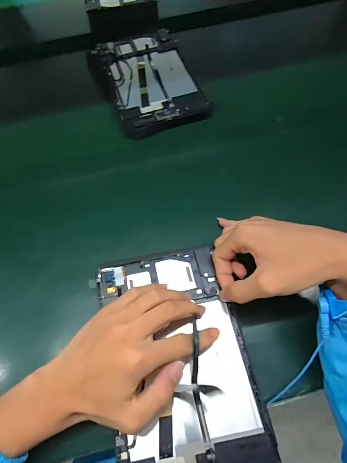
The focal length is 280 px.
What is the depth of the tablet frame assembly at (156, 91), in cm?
52.6
